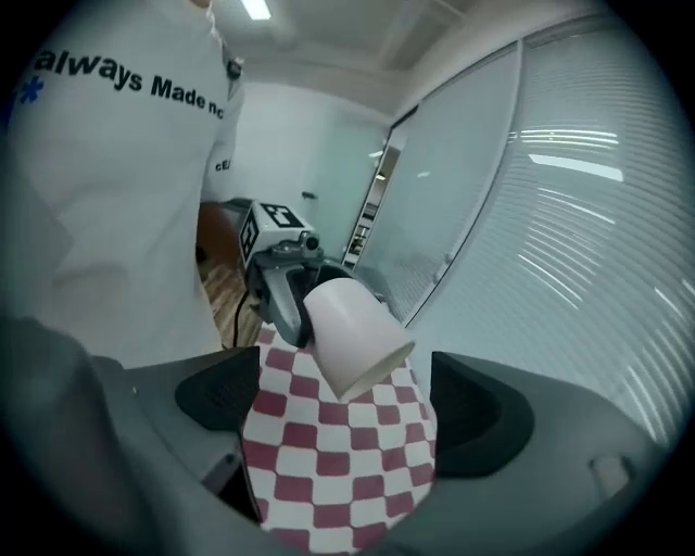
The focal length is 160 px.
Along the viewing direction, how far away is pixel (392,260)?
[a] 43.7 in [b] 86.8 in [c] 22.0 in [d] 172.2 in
a
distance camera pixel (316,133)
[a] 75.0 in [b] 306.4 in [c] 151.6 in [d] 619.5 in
a
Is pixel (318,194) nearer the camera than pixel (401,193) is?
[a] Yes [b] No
b
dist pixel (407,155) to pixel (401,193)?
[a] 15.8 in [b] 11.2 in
a
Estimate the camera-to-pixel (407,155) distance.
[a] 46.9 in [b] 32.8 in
a
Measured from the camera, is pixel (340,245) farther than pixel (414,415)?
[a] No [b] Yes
b
